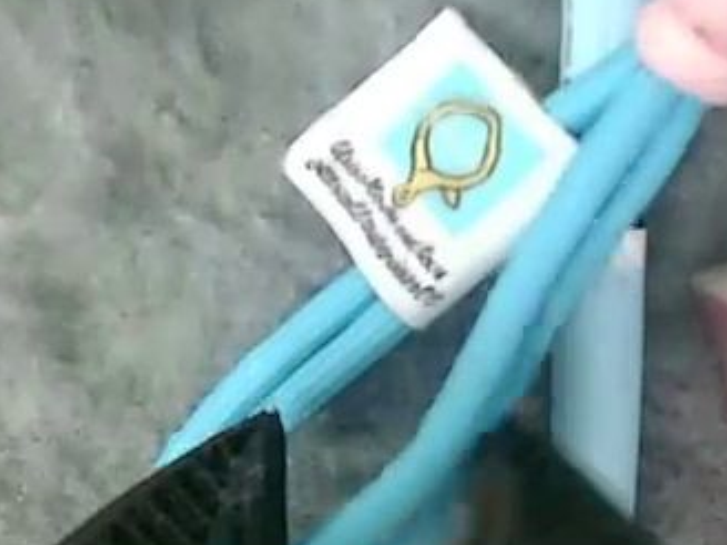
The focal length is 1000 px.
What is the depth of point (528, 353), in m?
0.121
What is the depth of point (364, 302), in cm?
12.7
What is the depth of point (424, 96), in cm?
12.0
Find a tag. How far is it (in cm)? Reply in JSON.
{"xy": [437, 158], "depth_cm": 12.1}
